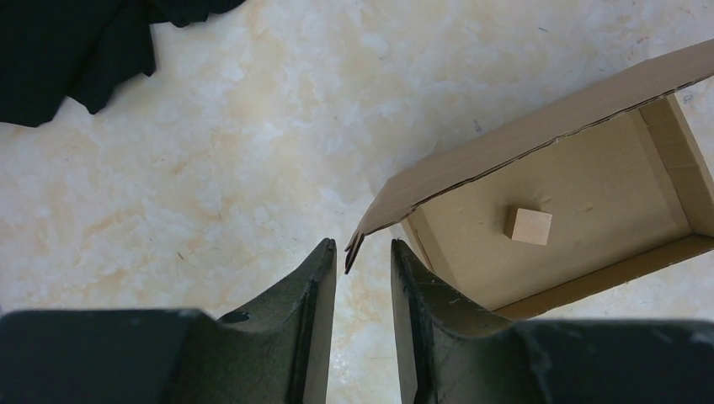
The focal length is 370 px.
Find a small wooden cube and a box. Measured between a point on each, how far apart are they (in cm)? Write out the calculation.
Small wooden cube: at (526, 222), depth ≈ 27.4 cm
Box: at (594, 162), depth ≈ 28.1 cm
Gap in the image plane ≈ 7.3 cm
Depth gap = 28.1 − 27.4 = 0.7 cm
Distance = √(gap in the image plane² + depth gap²) = √(7.3² + 0.7²) = 7.3 cm
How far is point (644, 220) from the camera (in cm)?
27.7
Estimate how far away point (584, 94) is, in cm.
25.8
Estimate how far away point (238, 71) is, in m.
0.325
